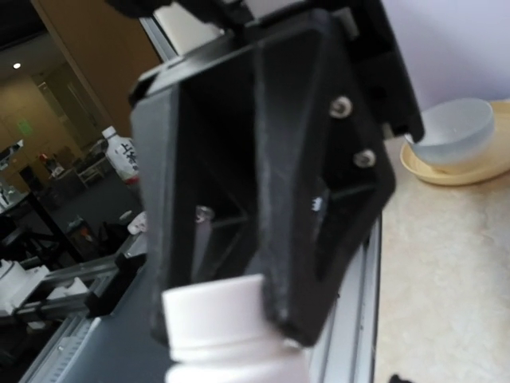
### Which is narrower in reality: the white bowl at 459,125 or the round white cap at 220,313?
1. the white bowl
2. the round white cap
2.

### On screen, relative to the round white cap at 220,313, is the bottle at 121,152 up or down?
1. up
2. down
1.

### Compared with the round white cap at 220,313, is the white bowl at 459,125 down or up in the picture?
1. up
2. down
1.

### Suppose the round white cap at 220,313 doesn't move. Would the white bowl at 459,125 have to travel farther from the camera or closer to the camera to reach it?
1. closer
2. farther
1.

